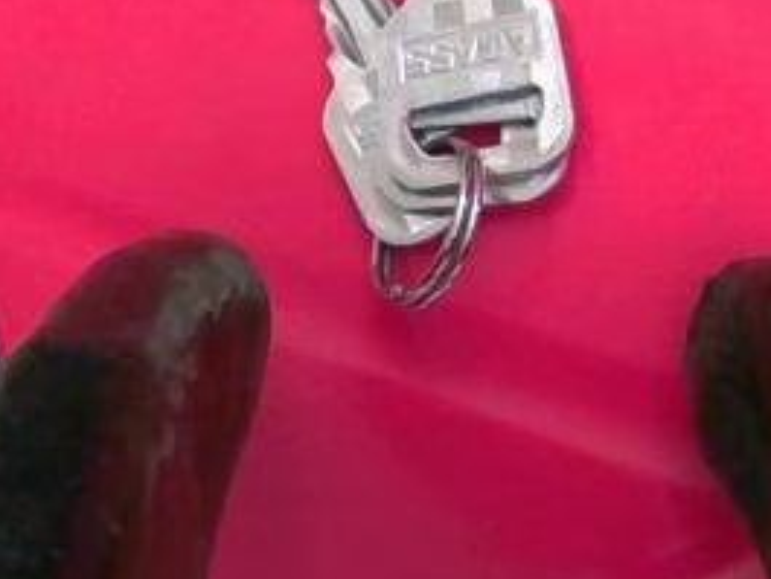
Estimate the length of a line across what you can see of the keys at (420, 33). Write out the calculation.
Real size ≈ 2.5 cm
Edge pixels: (329, 55), (550, 2)
Size in pixels = √((550 - 329)² + (55 - 2)²) = 227 px
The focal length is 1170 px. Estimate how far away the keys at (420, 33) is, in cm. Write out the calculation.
Distance = focal length · real size / size in pixels = 1170 · 2.5 / 227 = 12.9 cm
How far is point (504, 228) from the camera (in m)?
0.12
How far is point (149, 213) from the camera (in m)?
0.14
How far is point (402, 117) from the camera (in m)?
0.12
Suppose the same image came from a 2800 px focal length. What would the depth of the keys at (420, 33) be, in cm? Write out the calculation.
Distance = focal length · real size / size in pixels = 2800 · 2.5 / 227 = 30.8 cm
